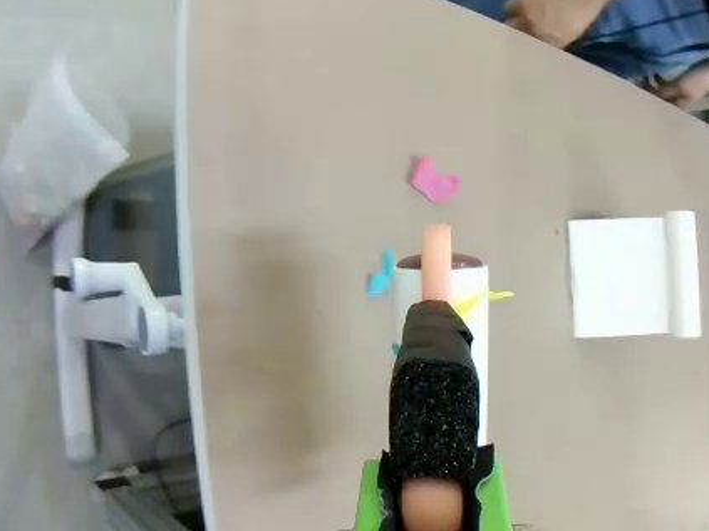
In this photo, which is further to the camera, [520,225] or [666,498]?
[666,498]

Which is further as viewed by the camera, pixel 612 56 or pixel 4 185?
pixel 4 185

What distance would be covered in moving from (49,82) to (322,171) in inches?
26.48

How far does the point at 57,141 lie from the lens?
2.765ft

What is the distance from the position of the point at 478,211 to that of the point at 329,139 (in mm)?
135

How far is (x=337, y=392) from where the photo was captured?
13.82 inches

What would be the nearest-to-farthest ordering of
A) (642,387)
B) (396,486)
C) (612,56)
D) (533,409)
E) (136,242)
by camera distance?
(396,486)
(533,409)
(642,387)
(612,56)
(136,242)

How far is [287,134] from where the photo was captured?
1.124 feet

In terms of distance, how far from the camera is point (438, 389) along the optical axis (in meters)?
0.112

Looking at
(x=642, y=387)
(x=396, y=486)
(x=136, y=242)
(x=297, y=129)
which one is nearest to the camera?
(x=396, y=486)

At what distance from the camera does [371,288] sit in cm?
37.1

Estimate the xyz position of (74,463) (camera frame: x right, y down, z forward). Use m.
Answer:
(-0.533, 0.365, 1.026)

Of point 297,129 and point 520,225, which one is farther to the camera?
point 520,225

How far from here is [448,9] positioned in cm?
43.5

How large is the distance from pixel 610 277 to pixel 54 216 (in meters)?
0.873

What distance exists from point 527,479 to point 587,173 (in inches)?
11.11

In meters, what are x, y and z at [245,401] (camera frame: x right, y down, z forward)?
(-0.058, 0.072, 0.315)

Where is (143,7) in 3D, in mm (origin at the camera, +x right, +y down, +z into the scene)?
(-455, -555, 1177)

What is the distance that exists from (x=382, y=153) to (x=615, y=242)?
23.7 cm

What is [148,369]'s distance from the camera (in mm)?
1122

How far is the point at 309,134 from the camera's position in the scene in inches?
13.85

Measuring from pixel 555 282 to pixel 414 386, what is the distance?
408mm

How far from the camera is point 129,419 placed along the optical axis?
109.0 cm
